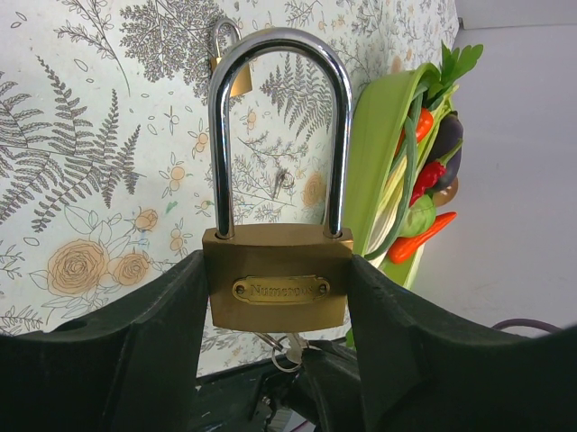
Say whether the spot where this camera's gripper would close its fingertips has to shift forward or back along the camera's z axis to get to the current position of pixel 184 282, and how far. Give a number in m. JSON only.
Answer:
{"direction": "back", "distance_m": 0.041}

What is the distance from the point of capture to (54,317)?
0.765 feet

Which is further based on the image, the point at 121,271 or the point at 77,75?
the point at 121,271

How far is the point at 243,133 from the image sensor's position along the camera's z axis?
0.33 metres

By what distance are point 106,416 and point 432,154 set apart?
1.806 ft

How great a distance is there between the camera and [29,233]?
0.681ft

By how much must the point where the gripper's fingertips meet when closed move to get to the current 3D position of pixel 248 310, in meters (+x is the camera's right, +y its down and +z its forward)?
(-0.012, 0.019, -0.006)

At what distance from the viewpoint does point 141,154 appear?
0.25 metres

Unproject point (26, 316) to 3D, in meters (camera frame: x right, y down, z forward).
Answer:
(-0.160, 0.061, 0.219)

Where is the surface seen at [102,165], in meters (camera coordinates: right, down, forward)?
(-0.118, -0.036, 0.231)

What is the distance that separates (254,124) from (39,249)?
0.670 ft

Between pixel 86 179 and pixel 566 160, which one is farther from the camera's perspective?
pixel 566 160

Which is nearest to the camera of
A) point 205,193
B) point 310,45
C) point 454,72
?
point 310,45

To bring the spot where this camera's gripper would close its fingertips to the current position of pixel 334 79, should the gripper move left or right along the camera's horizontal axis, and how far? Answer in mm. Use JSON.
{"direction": "right", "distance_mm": 17}

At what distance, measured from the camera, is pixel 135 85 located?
234 millimetres

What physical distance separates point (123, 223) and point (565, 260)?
73.6cm

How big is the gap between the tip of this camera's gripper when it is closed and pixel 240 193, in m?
0.20

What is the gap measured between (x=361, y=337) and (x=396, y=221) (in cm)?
31.9

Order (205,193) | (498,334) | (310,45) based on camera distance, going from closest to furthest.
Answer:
(498,334) < (310,45) < (205,193)

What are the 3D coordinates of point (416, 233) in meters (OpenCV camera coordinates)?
(0.227, 0.024, 0.592)

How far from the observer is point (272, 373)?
0.50m

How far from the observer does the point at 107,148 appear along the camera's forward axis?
0.23 meters

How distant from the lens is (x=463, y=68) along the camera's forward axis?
41.3 cm

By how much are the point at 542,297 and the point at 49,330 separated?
756mm

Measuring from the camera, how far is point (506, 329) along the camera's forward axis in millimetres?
658

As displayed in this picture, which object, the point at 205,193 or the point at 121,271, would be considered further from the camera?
the point at 205,193

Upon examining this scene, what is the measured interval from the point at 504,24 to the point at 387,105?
53.2 centimetres
